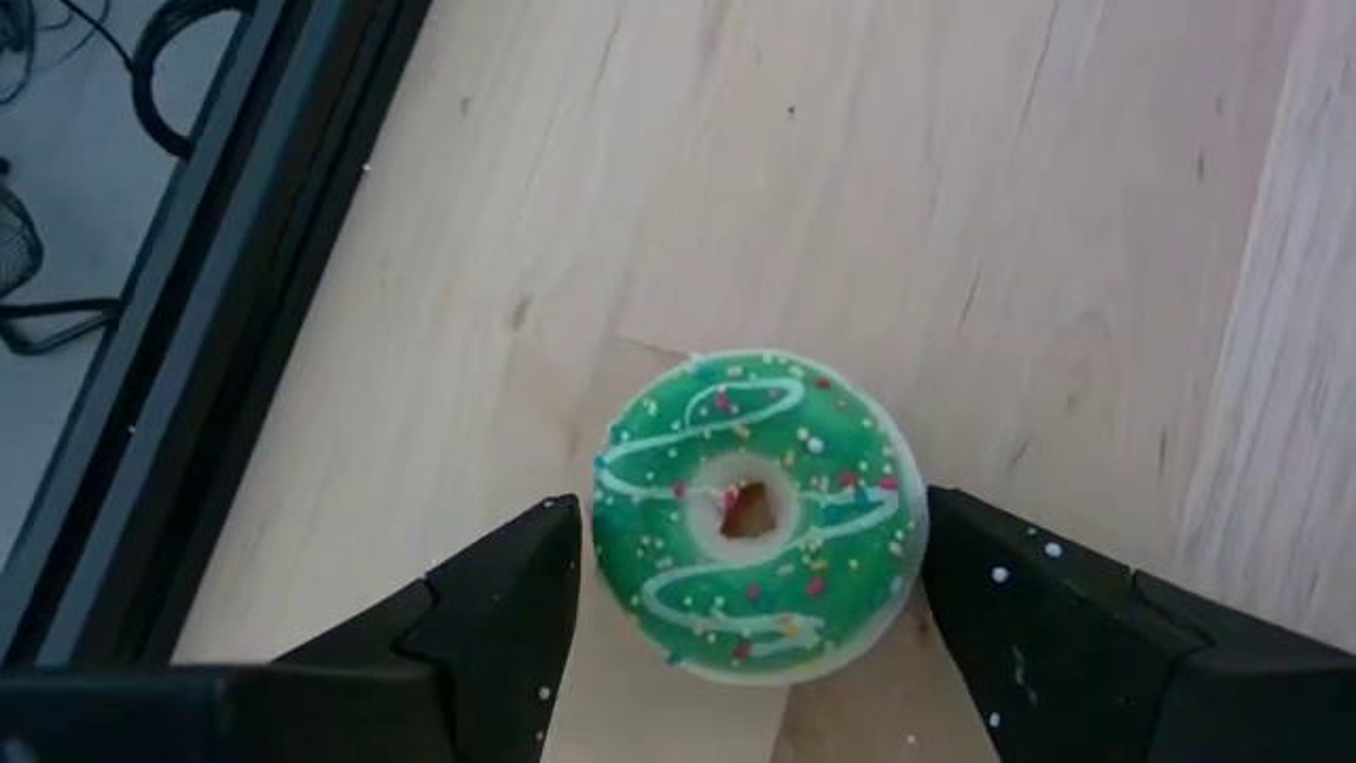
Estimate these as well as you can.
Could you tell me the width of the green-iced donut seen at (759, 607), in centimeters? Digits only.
4.6
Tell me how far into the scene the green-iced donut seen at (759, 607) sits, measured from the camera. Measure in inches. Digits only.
3.6
